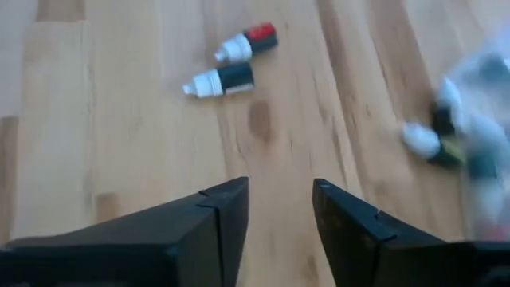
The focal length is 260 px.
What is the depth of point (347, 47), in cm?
21.4
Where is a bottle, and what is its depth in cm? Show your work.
Position in the image: (252, 42)
Edge pixels: (217, 60), (275, 30)
Size in pixels = √((275 - 217)² + (60 - 30)²) = 65 px
Actual size ≈ 4.8 cm
Depth = focal length × actual size / size in pixels = 260 × 4.8 / 65 = 19.2 cm
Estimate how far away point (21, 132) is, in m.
0.159
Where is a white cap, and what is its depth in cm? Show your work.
Position in the image: (234, 52)
Edge pixels: (216, 60), (249, 43)
Size in pixels = √((249 - 216)² + (60 - 43)²) = 37 px
Actual size ≈ 2.6 cm
Depth = focal length × actual size / size in pixels = 260 × 2.6 / 37 = 18.3 cm
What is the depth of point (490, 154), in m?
0.193
